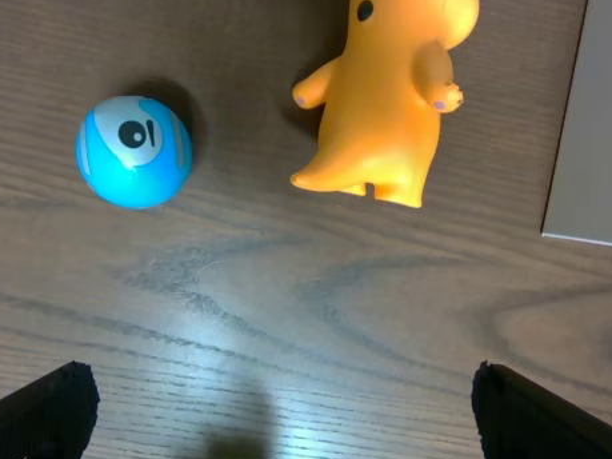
If the wrist rolled 180 degrees so the camera is upside down, would the blue ball show up to the right or left of the yellow toy?
right

Does dragging the blue ball leftward take it away from the middle of the image?
yes

